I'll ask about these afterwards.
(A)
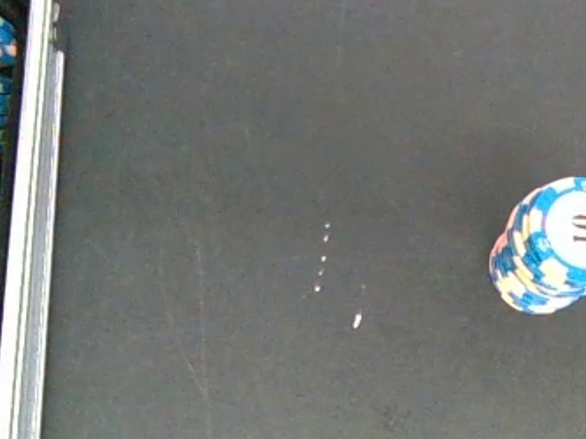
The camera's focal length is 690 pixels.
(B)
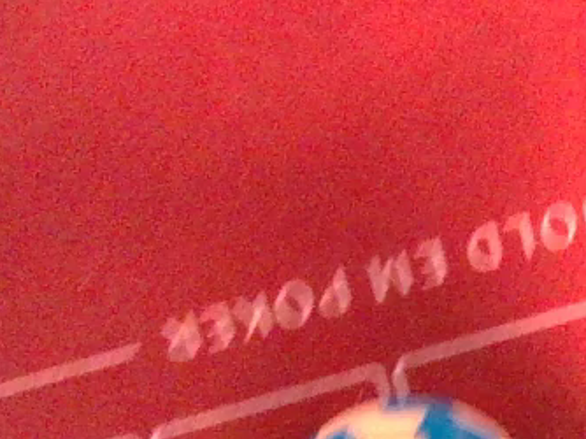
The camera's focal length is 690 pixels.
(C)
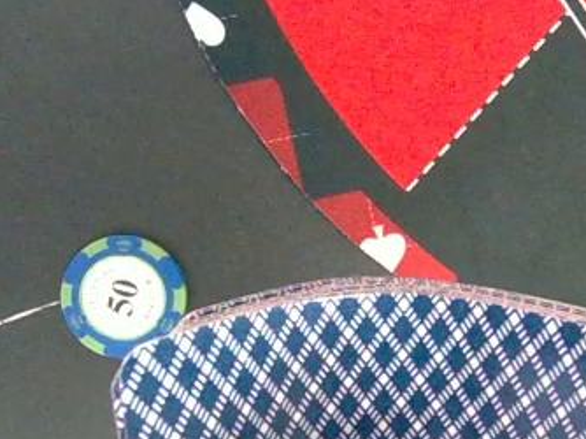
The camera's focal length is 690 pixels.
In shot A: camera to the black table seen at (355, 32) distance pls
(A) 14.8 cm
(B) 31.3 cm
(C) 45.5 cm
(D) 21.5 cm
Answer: (B)
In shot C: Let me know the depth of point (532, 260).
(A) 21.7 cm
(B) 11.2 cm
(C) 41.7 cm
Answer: (A)
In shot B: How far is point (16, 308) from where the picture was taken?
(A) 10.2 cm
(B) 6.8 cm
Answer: (A)
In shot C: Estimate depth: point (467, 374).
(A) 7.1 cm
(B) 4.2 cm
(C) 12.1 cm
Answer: (A)
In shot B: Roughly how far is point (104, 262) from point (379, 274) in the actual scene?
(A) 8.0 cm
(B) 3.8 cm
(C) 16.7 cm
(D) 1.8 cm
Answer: (B)
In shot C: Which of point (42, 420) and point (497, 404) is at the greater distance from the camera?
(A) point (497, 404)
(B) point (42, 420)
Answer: (B)
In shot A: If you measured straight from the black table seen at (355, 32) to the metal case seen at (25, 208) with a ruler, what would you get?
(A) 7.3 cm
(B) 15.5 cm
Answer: (B)
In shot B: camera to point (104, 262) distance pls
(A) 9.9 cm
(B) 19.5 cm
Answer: (A)
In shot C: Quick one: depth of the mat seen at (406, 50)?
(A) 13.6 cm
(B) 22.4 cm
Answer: (B)
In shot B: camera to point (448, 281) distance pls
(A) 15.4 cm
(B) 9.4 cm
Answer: (B)
